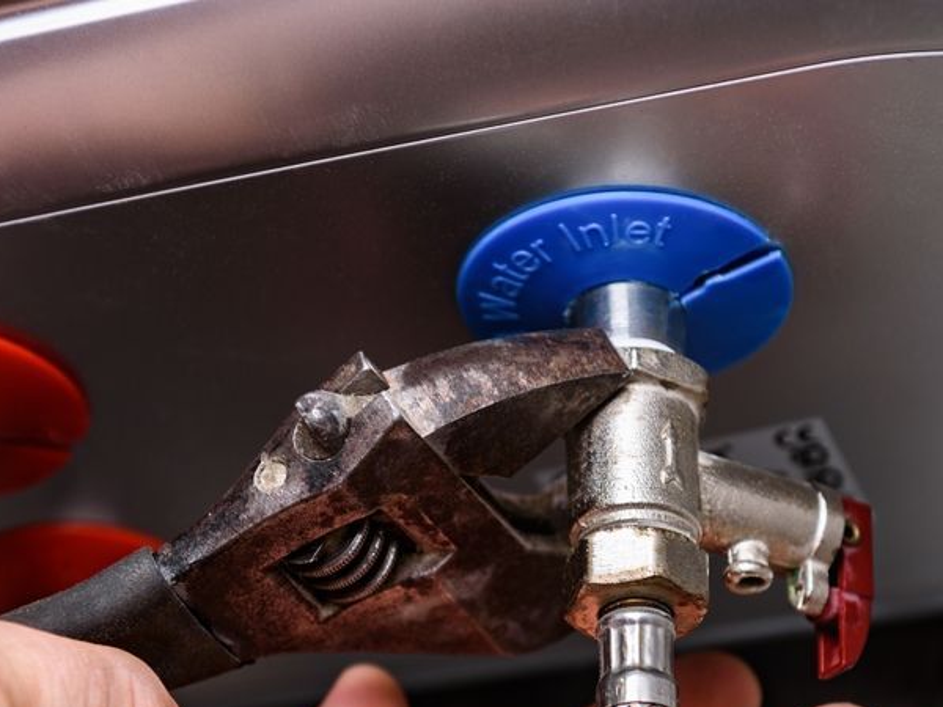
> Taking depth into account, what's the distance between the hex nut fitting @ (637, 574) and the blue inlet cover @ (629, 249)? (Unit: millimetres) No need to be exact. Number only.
67
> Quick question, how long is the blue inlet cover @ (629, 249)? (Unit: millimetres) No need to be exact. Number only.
65
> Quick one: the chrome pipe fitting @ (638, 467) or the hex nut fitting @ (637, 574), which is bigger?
chrome pipe fitting
